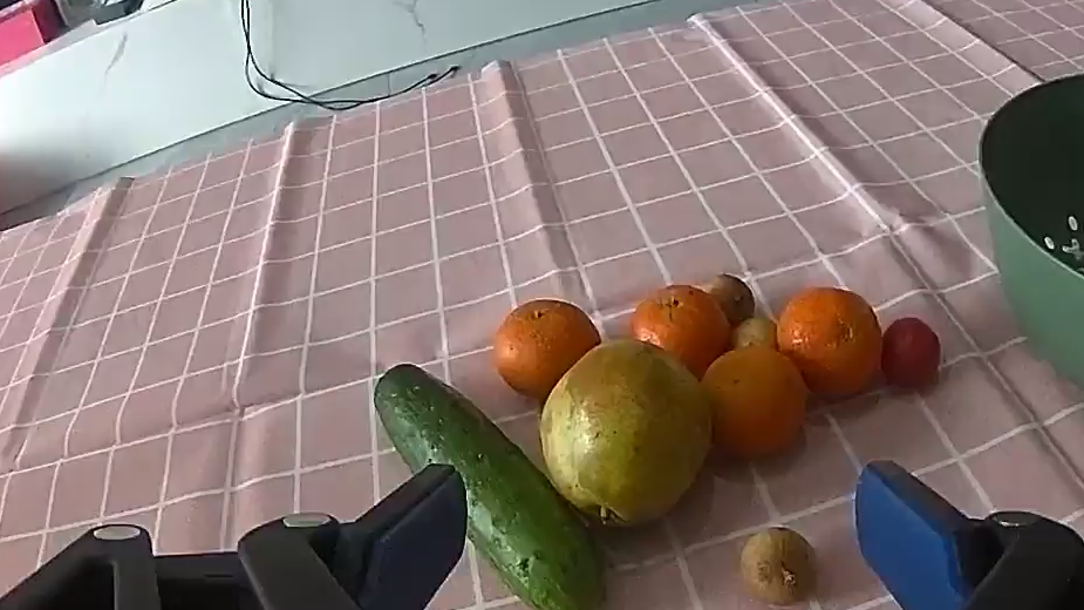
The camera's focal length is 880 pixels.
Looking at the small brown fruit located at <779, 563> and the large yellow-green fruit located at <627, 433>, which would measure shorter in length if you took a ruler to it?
the small brown fruit
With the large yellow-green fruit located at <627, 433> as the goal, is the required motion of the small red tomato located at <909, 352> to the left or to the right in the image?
left
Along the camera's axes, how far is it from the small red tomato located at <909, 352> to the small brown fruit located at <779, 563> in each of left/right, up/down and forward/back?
left 6.4 centimetres, down 6.6 centimetres, back 6.9 centimetres
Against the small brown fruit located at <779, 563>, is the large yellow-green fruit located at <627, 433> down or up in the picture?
up
